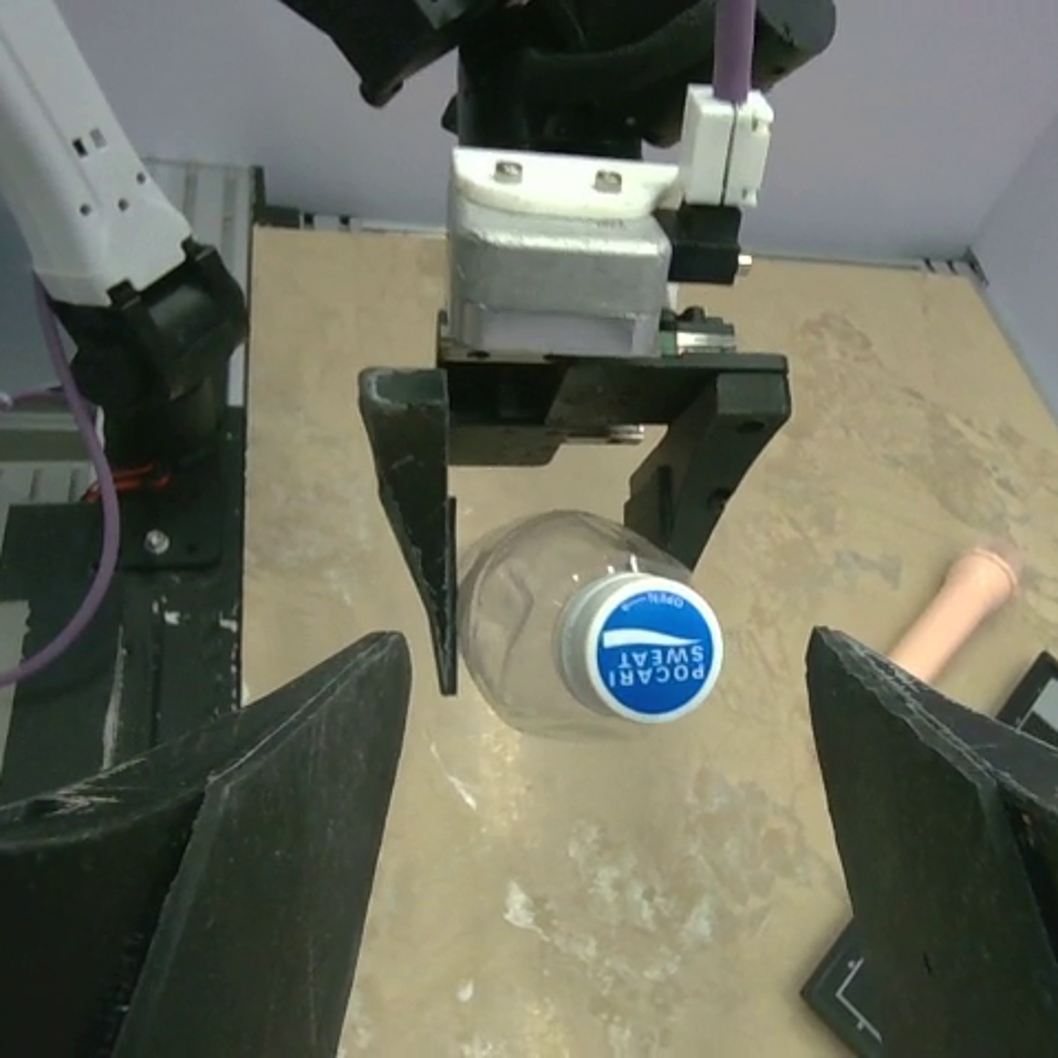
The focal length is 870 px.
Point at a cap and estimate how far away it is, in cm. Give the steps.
Location: (638, 633)
Opposite edges: (558, 648), (721, 648)
Size in the image = 721 - 558 = 163 px
Physical size ~ 3.3 cm
Depth = focal length * physical size / size in the image = 870 * 3.3 / 163 = 17.6 cm
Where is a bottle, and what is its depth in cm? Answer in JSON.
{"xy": [589, 638], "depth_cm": 16.8}
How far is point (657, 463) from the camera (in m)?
0.28
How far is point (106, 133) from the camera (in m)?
0.40
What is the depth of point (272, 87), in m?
0.67
